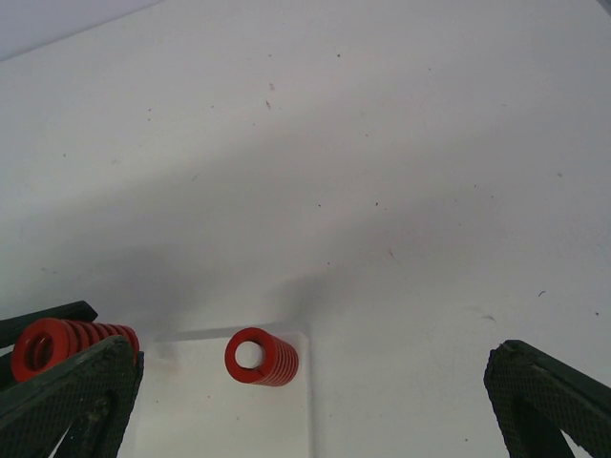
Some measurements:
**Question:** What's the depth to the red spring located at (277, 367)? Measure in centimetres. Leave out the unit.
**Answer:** 21.5

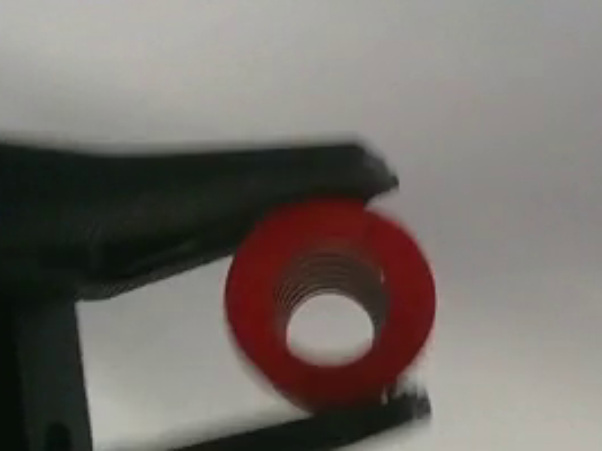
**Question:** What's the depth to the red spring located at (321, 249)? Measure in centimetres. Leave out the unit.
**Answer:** 11.8

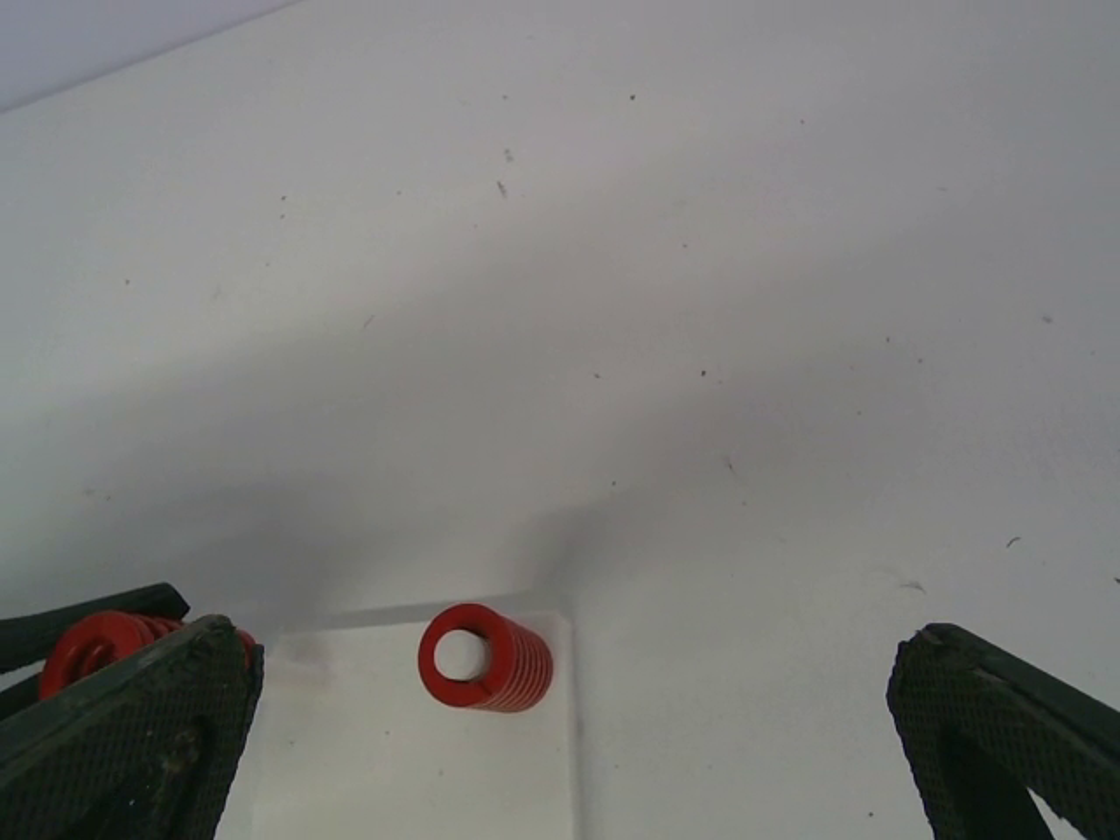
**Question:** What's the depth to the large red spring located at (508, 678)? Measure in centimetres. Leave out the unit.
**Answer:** 20.6

